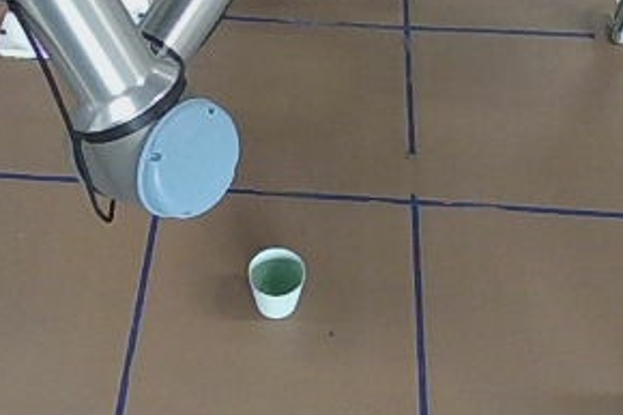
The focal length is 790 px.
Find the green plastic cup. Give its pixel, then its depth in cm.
(276, 274), 112.5 cm
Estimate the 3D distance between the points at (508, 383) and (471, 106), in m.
0.503
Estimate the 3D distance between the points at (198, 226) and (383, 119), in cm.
37.6
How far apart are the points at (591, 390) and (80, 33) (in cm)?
80.5
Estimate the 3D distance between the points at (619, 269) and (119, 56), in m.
0.829
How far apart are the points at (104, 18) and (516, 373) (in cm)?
72.8
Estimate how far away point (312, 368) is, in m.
1.081
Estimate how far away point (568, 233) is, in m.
1.211
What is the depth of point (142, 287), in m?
1.153
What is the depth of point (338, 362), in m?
1.087
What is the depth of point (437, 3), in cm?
151.5
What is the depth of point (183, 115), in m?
0.733
